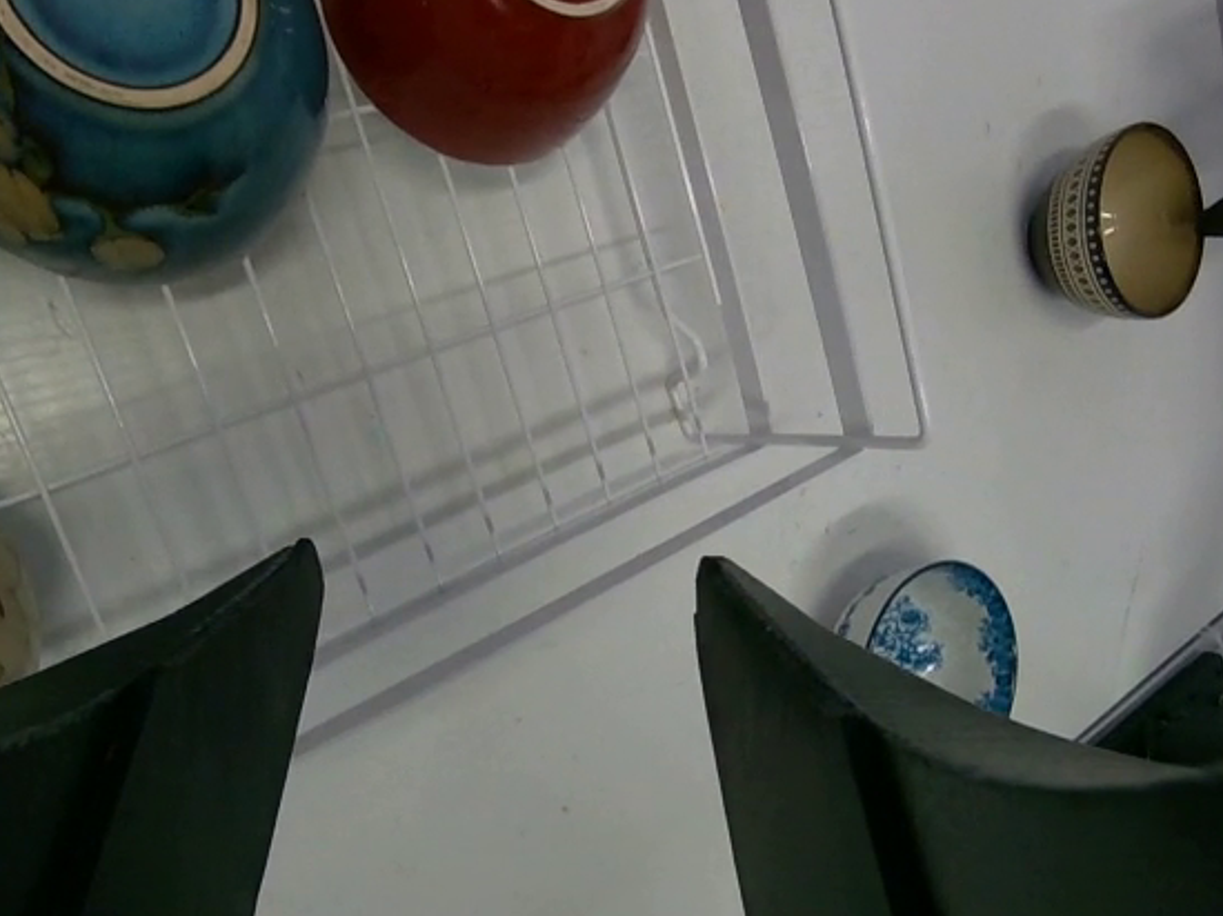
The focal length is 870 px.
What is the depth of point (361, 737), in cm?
35.1
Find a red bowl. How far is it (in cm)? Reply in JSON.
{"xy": [488, 38], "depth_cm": 26.2}
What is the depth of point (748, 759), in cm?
11.6
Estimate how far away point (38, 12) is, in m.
0.19
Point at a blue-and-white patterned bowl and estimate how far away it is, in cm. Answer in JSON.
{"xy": [937, 619], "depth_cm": 47.2}
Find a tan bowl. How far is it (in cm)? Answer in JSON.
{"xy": [1115, 239], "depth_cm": 51.9}
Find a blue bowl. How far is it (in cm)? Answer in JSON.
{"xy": [103, 94], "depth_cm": 20.1}
